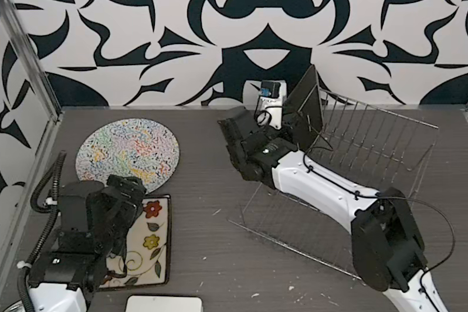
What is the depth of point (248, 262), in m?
0.95
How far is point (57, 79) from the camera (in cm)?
121.0
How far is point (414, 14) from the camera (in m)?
1.08
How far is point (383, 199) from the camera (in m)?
0.64
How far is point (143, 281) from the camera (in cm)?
88.4
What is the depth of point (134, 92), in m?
1.25
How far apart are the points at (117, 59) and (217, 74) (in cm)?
26.4
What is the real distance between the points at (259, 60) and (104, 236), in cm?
67.4
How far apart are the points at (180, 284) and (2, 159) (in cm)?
51.1
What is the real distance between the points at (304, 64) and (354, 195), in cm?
59.1
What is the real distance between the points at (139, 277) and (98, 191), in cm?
32.8
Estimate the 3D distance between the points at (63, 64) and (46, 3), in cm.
17.9
